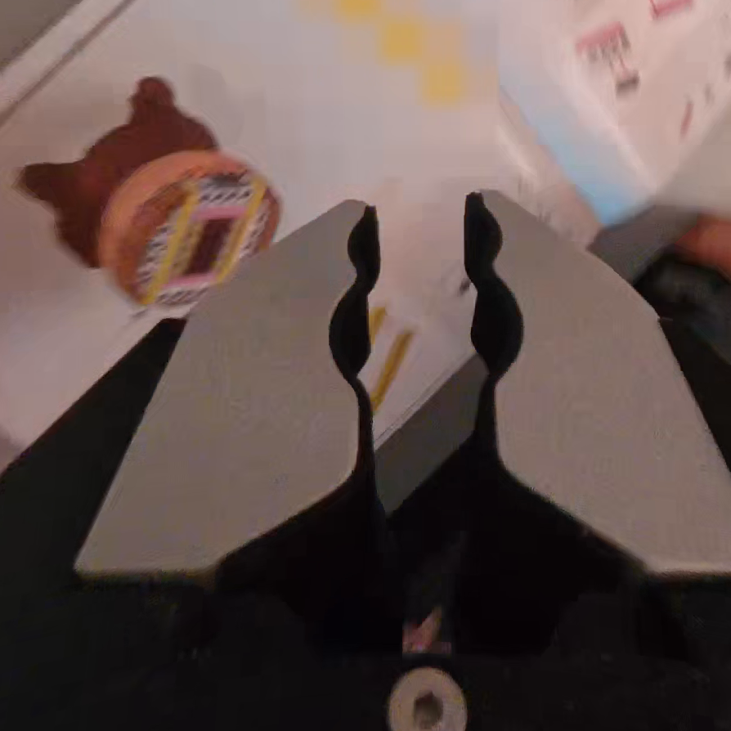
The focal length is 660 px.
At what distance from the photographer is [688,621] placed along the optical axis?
6.1 cm

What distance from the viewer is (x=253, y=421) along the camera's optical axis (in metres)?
0.082

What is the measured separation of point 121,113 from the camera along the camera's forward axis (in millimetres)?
193

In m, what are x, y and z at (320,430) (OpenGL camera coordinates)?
(-0.005, -0.007, -0.080)

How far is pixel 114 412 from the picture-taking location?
0.276 feet

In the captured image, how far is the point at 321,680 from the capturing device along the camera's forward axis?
0.186ft

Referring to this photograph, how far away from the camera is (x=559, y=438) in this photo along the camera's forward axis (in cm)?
7.6

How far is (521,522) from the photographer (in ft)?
0.236

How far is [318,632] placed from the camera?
27.1 centimetres

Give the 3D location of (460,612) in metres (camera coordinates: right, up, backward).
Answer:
(0.033, -0.078, -0.230)

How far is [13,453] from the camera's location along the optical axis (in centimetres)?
23.4
